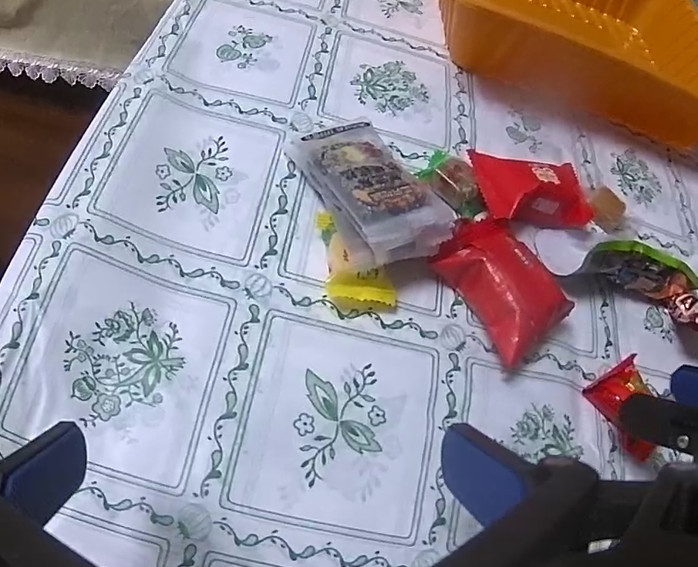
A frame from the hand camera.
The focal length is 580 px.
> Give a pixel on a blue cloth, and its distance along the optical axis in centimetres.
not visible
> Can you tell how far the point at (508, 279) is from the camera? In centimetres, please. Number only.
24.3
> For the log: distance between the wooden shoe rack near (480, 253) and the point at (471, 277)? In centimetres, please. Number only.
not found
> Now find how far the point at (595, 140) is from the point at (119, 443). In centimetres, please. Number only.
33.5
> Which of the point at (390, 118) and the yellow candy near (358, 288) is at the greater distance from the camera?
point at (390, 118)
